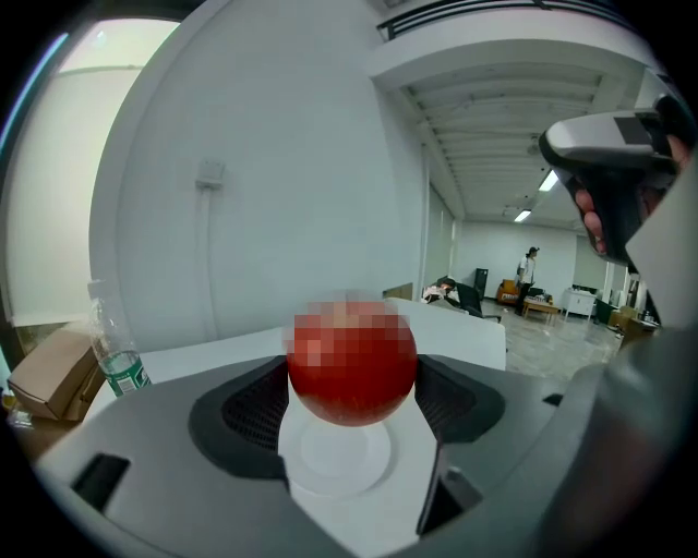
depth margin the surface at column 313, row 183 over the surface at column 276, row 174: 0.13 m.
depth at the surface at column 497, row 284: 4.26 m.
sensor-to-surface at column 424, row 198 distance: 1.70 m.
